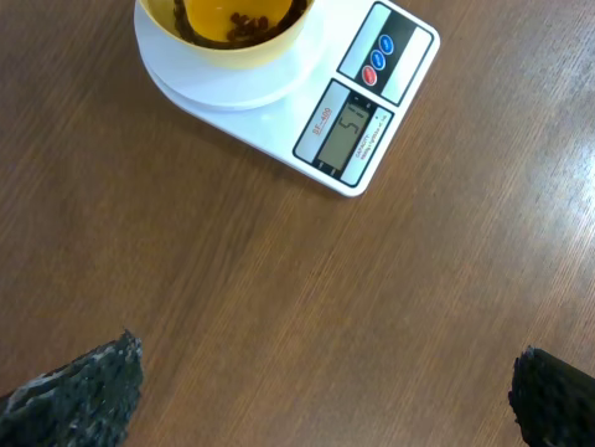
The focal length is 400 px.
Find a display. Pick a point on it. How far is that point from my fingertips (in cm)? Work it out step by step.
Where the fingertips would meet: at (330, 367), depth ≈ 9.5 cm
Display: at (346, 132), depth ≈ 30.7 cm
Forward = object depth - fingertip depth = 30.7 - 9.5 = 21.2 cm
Right of the fingertips ≈ 1.0 cm
Down from the fingertips ≈ -10.4 cm
Total distance = √(forward² + right² + down²) = √(21.2² + 1.0² + (-10.4)²) = 23.6 cm
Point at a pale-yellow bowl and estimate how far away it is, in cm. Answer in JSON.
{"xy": [243, 57], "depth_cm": 25.4}
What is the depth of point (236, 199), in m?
0.319
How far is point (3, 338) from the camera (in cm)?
30.4
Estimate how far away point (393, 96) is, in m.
0.313
